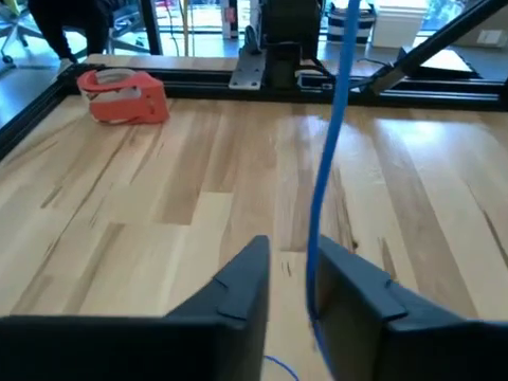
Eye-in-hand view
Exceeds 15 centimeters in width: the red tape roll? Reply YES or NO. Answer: NO
